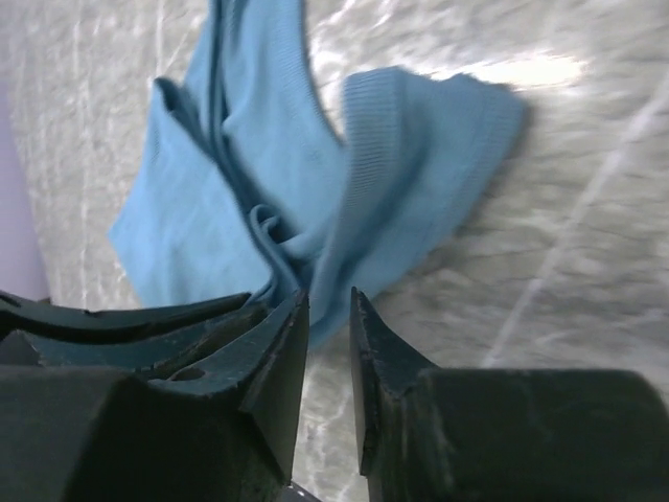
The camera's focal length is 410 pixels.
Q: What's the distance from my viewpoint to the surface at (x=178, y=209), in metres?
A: 0.266 metres
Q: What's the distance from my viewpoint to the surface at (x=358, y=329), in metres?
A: 0.105 metres
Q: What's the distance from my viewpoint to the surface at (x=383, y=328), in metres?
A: 0.105 metres
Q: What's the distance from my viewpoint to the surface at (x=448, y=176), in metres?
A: 0.157 metres
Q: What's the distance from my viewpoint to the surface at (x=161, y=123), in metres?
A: 0.263 metres
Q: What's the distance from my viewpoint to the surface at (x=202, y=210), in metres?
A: 0.254 metres
